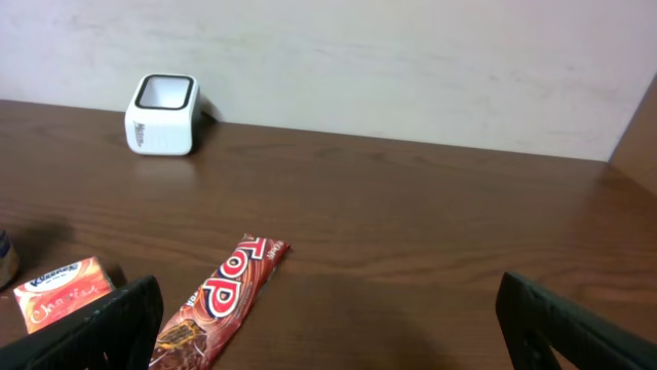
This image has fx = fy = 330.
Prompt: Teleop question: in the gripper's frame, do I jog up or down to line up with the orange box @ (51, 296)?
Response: down

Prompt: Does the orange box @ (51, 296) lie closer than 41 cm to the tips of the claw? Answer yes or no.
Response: yes

